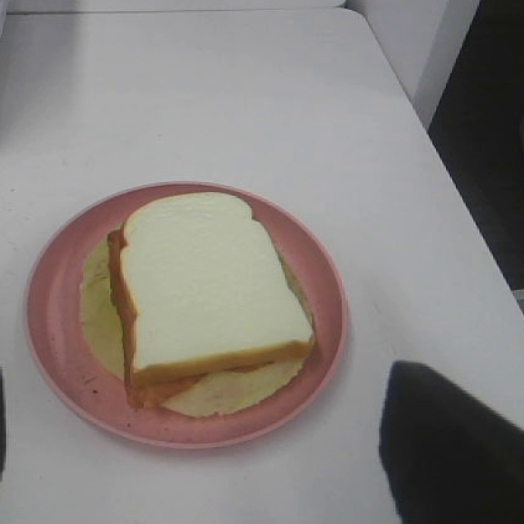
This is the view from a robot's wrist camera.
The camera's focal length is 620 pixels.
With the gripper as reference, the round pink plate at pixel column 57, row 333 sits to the left.
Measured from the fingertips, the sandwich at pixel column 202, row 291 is 25.2 centimetres away.
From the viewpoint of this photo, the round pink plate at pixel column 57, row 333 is 39.8 centimetres away.
